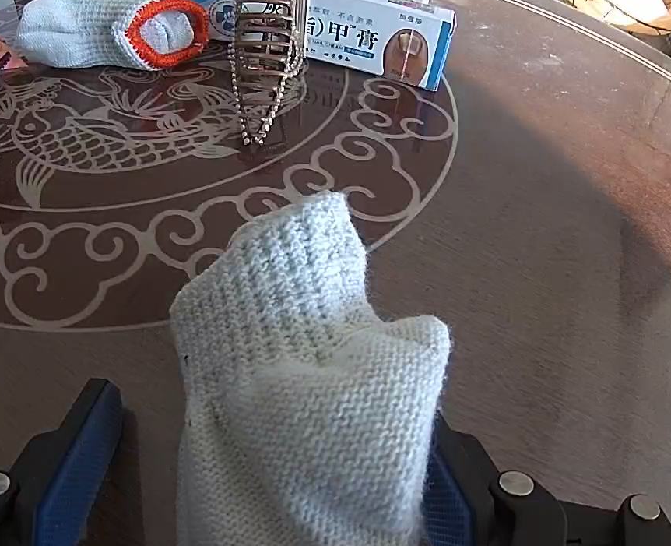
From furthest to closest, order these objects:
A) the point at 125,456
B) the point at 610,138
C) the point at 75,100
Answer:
the point at 610,138 > the point at 75,100 > the point at 125,456

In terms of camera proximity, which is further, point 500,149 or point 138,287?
point 500,149

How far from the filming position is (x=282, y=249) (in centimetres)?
9.8

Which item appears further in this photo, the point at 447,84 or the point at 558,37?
the point at 558,37

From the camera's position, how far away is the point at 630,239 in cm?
19.0

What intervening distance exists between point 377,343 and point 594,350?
0.106 m

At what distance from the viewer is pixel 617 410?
0.452 feet

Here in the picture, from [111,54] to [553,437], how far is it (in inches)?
9.85

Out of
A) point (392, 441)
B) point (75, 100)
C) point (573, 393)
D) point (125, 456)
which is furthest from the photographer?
point (75, 100)

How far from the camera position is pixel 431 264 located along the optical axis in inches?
6.45

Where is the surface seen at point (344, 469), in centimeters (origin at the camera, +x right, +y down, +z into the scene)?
(0.2, 3.3, 7.7)

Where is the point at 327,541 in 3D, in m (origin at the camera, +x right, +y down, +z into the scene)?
(0.000, 0.046, 0.074)

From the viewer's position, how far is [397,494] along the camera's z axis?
7.7cm

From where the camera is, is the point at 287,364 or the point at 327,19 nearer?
the point at 287,364

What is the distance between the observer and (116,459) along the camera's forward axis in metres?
0.109

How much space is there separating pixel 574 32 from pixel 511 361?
1.141ft

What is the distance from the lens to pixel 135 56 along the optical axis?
0.645 ft

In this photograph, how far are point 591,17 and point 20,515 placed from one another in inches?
21.66

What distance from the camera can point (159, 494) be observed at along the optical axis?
10.6 cm

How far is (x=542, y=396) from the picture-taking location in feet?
0.454

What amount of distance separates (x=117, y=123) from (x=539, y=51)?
28.4 cm

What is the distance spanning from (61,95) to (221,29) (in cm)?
9.2

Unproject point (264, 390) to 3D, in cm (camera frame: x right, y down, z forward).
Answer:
(-1.3, 2.2, 8.6)
